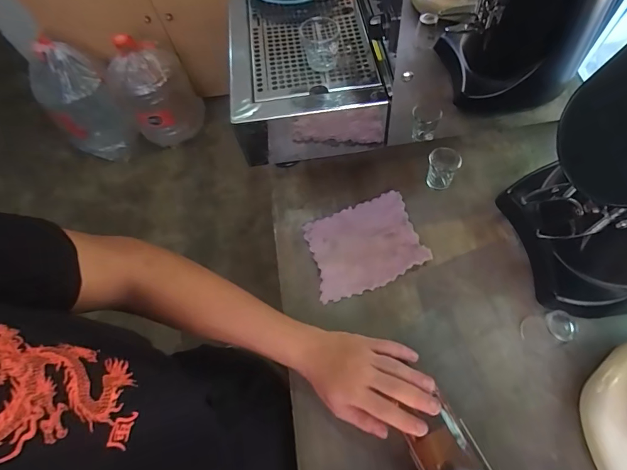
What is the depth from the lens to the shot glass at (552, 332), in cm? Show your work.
Edge pixels: (519, 332), (578, 332)
Actual span across the view ≈ 7.2 cm
Apparent span = 578 - 519 = 59 px
Focal length ≈ 370 px
Distance from the camera = focal length * actual span / apparent span = 370 * 7.2 / 59 = 45.2 cm
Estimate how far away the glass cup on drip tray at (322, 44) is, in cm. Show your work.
Edge pixels: (319, 16), (319, 73)
Actual span across the view ≈ 7.9 cm
Apparent span = 73 - 16 = 57 px
Distance from the camera = focal length * actual span / apparent span = 370 * 7.9 / 57 = 51.3 cm
